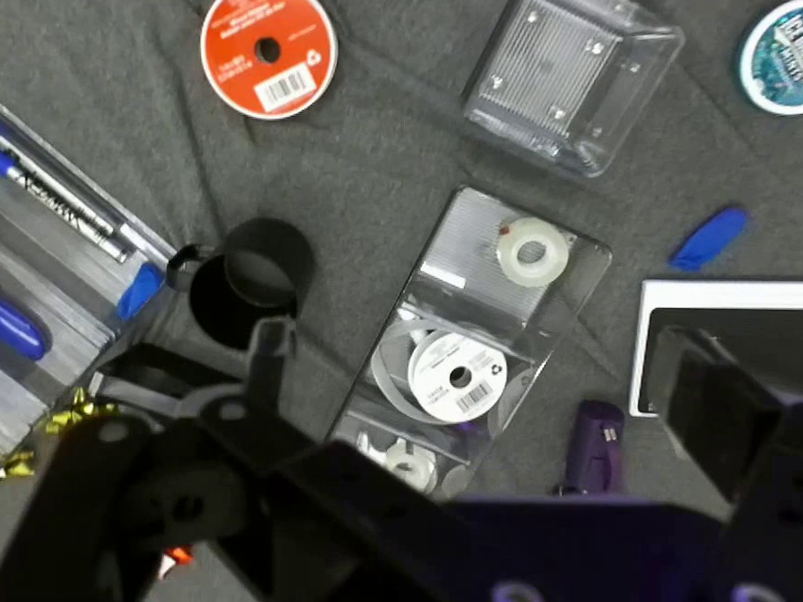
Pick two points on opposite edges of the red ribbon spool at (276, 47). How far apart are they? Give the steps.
True size: about 10.4 cm
Edges: (200, 47), (338, 47)
Apparent size = 338 - 200 = 138 px
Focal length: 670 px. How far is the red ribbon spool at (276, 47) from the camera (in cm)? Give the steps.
Distance = focal length * true size / apparent size = 670 * 10.4 / 138 = 50.5 cm
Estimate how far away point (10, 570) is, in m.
0.081
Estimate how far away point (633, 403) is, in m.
0.592
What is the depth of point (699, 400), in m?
0.141
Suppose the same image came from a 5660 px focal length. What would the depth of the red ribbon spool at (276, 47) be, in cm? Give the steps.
Distance = focal length * true size / apparent size = 5660 * 10.4 / 138 = 426.6 cm
